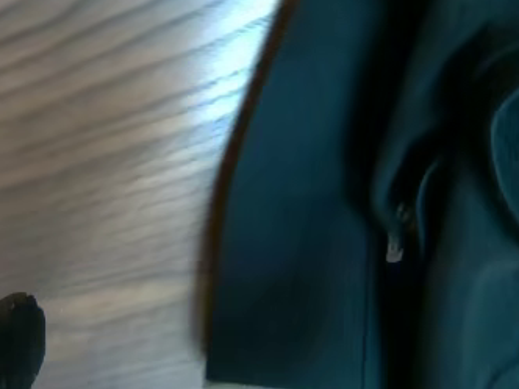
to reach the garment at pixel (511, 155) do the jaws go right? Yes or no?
Yes

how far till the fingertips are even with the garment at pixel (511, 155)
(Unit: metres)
The axial distance from the jaws to the garment at pixel (511, 155) is 0.083 m.

